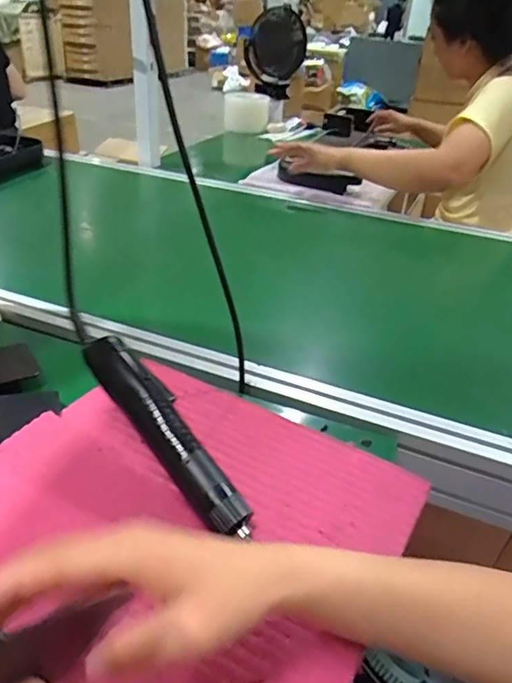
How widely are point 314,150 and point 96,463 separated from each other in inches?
32.98

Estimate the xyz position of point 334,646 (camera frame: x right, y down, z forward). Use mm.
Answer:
(48, 189, 328)

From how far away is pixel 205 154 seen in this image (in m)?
1.711

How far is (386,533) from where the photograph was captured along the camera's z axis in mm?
408

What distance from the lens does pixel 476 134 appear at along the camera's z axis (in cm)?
102.1

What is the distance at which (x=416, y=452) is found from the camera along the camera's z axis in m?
0.522

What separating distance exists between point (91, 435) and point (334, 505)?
21.8cm

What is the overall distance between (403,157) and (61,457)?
0.836 m

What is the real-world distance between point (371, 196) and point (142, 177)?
1.764ft

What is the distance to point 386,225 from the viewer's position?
1.051 m

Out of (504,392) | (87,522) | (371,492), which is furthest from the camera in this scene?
(504,392)

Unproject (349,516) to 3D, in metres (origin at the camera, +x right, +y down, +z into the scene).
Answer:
(0.073, 0.137, 0.414)

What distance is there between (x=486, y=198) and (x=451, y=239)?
0.776 ft

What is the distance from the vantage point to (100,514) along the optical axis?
0.402 metres

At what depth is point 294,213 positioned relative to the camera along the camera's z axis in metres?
1.082

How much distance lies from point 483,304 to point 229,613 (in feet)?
3.254

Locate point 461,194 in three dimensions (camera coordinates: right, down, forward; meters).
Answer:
(0.457, -0.327, 1.182)

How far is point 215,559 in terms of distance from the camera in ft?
0.879

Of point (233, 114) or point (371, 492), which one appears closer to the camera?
point (371, 492)

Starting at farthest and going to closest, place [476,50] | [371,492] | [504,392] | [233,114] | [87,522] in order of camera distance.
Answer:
[233,114] → [504,392] → [476,50] → [371,492] → [87,522]

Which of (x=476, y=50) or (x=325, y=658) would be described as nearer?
(x=325, y=658)

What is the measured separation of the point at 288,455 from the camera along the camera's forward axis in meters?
0.468

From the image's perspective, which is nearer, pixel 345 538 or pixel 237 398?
pixel 345 538
